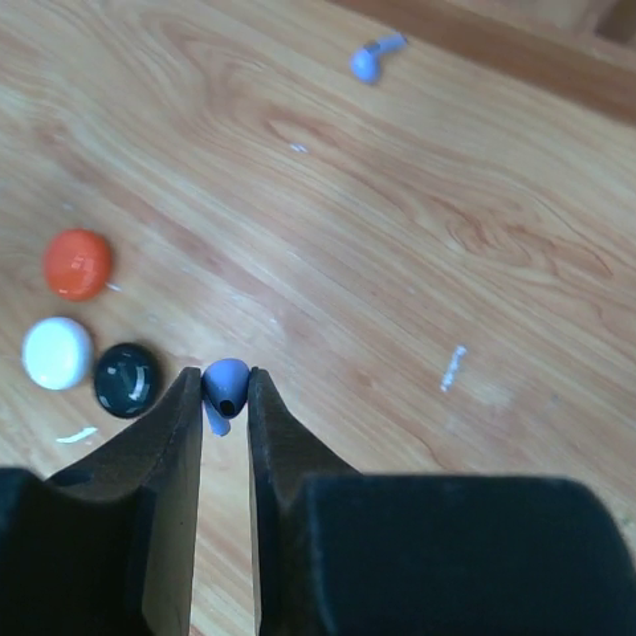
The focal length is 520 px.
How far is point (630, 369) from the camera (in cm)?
25.2
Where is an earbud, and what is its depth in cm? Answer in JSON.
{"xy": [366, 58], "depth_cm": 28.7}
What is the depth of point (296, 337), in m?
0.31
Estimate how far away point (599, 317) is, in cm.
25.6
